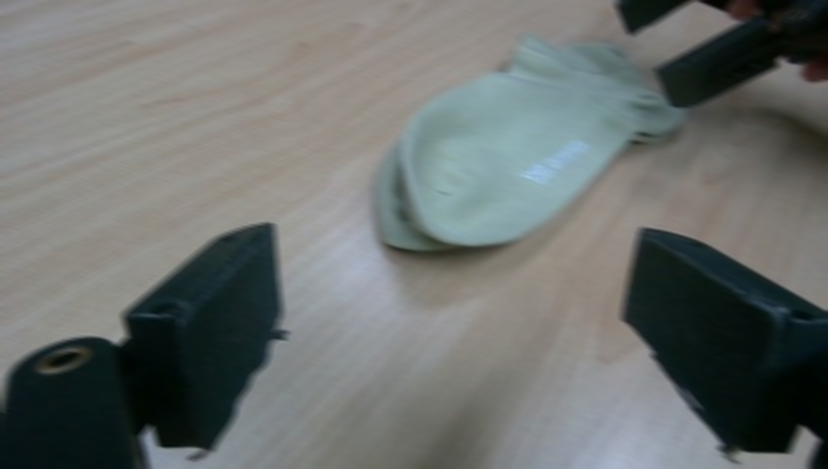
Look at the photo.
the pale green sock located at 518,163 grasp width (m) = 0.075
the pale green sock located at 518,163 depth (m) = 0.197
